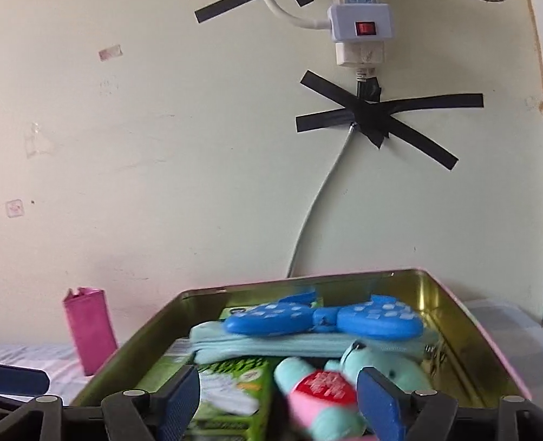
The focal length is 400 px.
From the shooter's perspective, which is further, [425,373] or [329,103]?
[329,103]

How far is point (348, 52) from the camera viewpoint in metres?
0.402

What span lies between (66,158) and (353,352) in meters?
0.430

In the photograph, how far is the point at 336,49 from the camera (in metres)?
0.418

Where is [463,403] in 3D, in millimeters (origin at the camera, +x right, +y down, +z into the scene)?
(155, 142, 270)

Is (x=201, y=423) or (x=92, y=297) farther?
(x=92, y=297)

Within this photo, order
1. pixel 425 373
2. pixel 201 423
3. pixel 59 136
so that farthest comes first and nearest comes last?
pixel 59 136 > pixel 425 373 > pixel 201 423

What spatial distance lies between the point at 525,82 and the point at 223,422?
51.2cm

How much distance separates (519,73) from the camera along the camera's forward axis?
420 millimetres

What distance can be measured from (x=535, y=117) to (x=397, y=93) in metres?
0.193

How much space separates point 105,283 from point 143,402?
0.458 meters

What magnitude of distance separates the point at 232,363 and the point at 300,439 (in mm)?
98

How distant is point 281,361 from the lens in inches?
12.35

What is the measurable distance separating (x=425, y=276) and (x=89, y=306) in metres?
0.384

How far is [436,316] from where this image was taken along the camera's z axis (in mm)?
410

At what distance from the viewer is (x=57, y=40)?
0.450 meters

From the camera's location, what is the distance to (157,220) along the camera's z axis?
0.485m

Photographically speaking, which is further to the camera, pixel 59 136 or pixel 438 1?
pixel 59 136

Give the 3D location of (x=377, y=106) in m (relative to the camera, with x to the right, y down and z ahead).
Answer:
(0.119, -0.133, 0.437)

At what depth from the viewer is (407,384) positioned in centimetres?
24.8

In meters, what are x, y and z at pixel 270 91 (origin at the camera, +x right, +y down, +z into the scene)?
(-0.001, -0.151, 0.449)

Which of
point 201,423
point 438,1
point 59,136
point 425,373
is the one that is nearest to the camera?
point 201,423

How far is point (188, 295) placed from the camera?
18.87 inches
